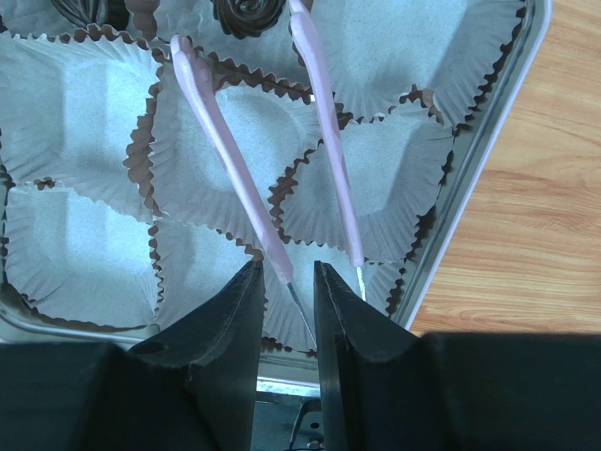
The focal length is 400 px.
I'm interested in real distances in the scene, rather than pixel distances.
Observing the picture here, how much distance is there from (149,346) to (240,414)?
0.082 ft

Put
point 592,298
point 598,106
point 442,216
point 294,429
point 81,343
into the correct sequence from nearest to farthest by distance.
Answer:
point 81,343 < point 442,216 < point 598,106 < point 592,298 < point 294,429

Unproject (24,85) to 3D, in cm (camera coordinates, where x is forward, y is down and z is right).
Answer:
(15.3, -5.5, -10.8)

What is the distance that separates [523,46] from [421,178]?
0.062 m

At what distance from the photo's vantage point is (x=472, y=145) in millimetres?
159

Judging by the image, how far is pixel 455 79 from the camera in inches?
6.34

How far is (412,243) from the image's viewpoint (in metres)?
0.185

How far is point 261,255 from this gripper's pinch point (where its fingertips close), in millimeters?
38

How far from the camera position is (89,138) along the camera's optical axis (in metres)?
0.177

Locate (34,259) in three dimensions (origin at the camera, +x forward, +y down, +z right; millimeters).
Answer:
(186, 16, -126)

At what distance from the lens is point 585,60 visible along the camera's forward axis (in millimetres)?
186

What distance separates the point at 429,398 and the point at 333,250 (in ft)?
0.507

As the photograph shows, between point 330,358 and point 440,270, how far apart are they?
17.6 cm

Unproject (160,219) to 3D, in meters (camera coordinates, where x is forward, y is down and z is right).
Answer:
(0.174, -0.003, -0.061)

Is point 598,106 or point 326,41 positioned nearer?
point 326,41

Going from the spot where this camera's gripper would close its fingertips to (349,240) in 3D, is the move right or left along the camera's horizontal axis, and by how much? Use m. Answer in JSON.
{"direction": "right", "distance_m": 0.026}

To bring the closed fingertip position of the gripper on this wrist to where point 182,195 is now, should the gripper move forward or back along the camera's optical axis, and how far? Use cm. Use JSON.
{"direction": "forward", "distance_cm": 2.4}

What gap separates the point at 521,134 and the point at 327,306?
15.9cm

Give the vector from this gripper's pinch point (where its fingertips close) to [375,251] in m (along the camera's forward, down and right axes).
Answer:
(0.039, -0.005, 0.040)

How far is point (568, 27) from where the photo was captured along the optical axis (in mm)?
179

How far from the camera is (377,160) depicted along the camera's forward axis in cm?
18.7

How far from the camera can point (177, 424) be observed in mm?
51

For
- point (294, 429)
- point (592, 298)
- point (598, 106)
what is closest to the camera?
point (598, 106)

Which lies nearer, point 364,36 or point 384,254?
point 364,36

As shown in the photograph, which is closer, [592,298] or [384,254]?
[384,254]

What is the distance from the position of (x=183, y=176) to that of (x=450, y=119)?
0.112 metres

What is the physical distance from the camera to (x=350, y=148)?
182 mm
